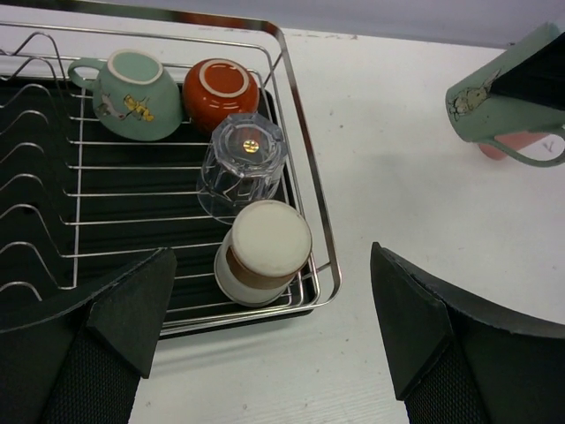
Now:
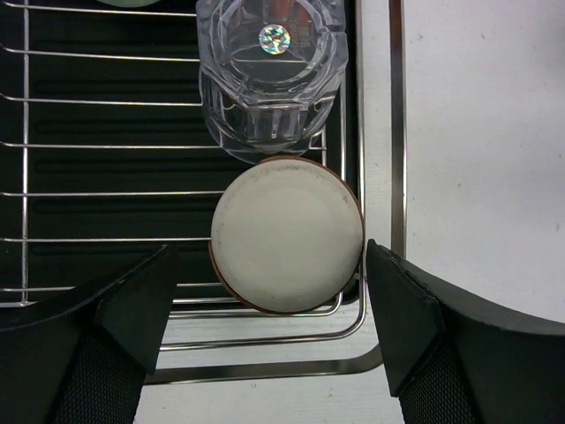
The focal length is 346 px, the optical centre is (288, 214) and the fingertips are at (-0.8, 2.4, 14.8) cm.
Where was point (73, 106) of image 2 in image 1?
[110, 199]
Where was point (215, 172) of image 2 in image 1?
[204, 238]
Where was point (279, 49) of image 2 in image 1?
[254, 150]
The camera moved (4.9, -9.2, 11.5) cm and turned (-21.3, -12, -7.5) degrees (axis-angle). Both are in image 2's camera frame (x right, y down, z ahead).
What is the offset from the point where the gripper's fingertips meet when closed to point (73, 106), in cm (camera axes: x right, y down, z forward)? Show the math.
Same point in image 1: (110, 199)
Lens distortion: small
Corrected for the turn = (110, 199) rotated by (21.3, 12, 7.5) degrees = (194, 49)
Disparity in x = 194 - 73 = 121 px
Pixels from centre = 194 - 288 = -94 px
Depth = (focal length · move right - pixels from centre · move ahead) / disparity = (346 · 4.9 - (-94) · 11.5) / 121 = (1695.4 - (-1081)) / 121 = 2776.4 / 121 = 22.9 cm
Right of the camera ≈ -14.4 cm
Down from the camera ≈ -7.3 cm
Offset = (right, down, depth) - fingertips = (-14.4, -7.3, 22.9) - (-0.8, 2.4, 14.8) = (-13.6, -9.7, 8.1) cm
Is that point where the fingertips would close? no
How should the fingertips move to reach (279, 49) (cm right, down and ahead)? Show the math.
Same point in image 1: (254, 150)
Lens distortion: small
Corrected for the turn = (254, 150) rotated by (21.3, 12, 7.5) degrees = (347, -1)
Disparity in x = 347 - 279 = 68 px
Pixels from centre = 347 - 288 = 59 px
Depth = (focal length · move right - pixels from centre · move ahead) / disparity = (346 · 4.9 - 59 · 11.5) / 68 = (1695.4 - 678.5) / 68 = 1016.9 / 68 = 15.0 cm
Right of the camera = (x - centre x) · depth / focal length = (279 - 288) · 15.0 / 346 = -0.4 cm
Down from the camera = (y - centre y) · depth / focal length = (49 - 214) · 15.0 / 346 = -7.2 cm
Offset = (right, down, depth) - fingertips = (-0.4, -7.2, 15.0) - (-0.8, 2.4, 14.8) = (0.4, -9.6, 0.2) cm
Is that point where the fingertips would close? no
